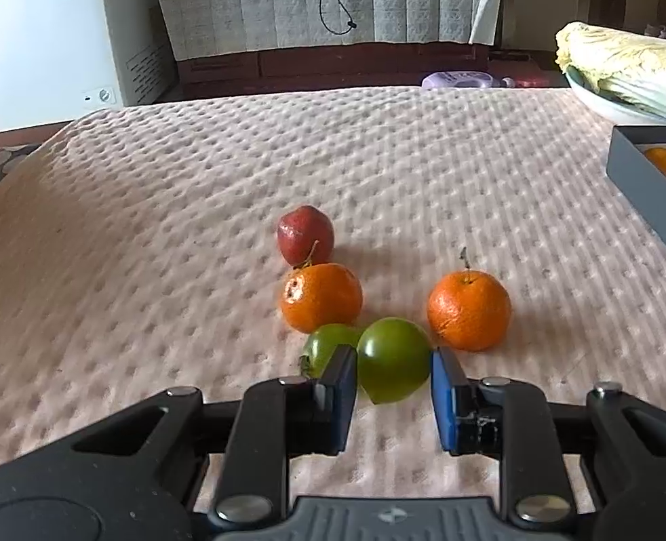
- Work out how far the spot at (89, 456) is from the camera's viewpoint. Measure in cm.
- about 7 cm
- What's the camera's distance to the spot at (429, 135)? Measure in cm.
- about 42 cm
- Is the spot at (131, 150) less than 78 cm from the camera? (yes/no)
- yes
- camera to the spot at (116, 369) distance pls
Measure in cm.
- about 24 cm
